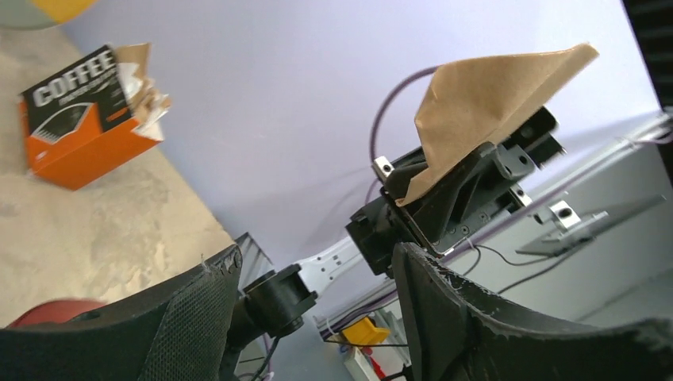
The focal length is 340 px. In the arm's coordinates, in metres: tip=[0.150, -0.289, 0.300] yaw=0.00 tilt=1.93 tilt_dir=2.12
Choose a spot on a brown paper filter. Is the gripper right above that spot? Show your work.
Brown paper filter: pixel (473, 107)
Going straight down, the gripper lands at: (323, 251)
Error right in the image ≈ -0.010 m (measured in the arm's xy plane; from this camera angle, the point appears right of the landing spot)
Error up in the image ≈ 0.021 m
Image right, in the arm's axes = (cos(yaw), sin(yaw)) = (cos(0.00), sin(0.00)) = (1.000, 0.000)
Image up, in the arm's axes = (-sin(yaw), cos(yaw)) = (0.000, 1.000)
Move = error right × image right + error up × image up = -0.010 × (1.000, 0.000) + 0.021 × (0.000, 1.000) = (-0.010, 0.021) m
New position = tip + move = (0.150, -0.289) + (-0.010, 0.021) = (0.140, -0.268) m
Length of the move = √((-0.010)² + 0.021²) = 0.023 m
Lined up (within 0.02 m)? 0.023 ≥ 0.02, so no
